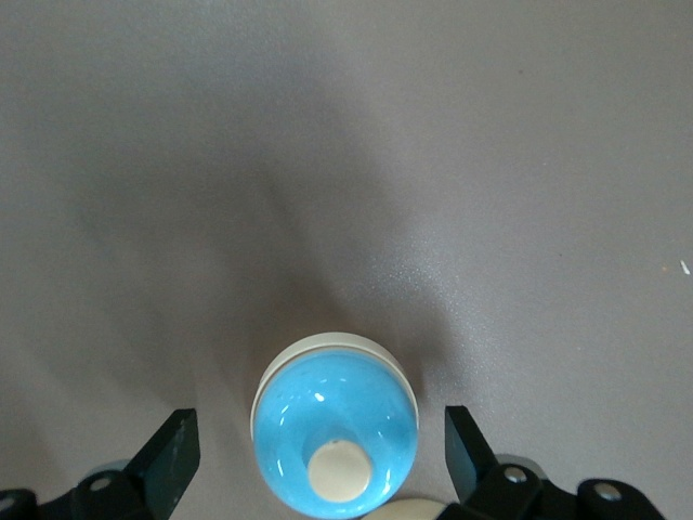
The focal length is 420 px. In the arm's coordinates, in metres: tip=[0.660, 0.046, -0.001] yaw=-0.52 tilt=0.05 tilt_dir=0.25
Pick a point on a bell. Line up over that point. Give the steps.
Bell: pixel (324, 417)
Going straight down, the gripper lands at: (321, 414)
Error right in the image ≈ 0.001 m
Error up in the image ≈ 0.014 m
Image right, in the arm's axes = (cos(yaw), sin(yaw)) = (cos(-0.52), sin(-0.52)) = (0.868, -0.497)
Image up, in the arm's axes = (-sin(yaw), cos(yaw)) = (0.497, 0.868)
Move = error right × image right + error up × image up = 0.001 × (0.868, -0.497) + 0.014 × (0.497, 0.868) = (0.008, 0.012) m
Goal = tip + move = (0.660, 0.046) + (0.008, 0.012) = (0.668, 0.058) m
Distance to move = √(0.008² + 0.012²) = 0.014 m
Lined up before the move (within 0.02 m)? 0.014 < 0.02, so yes
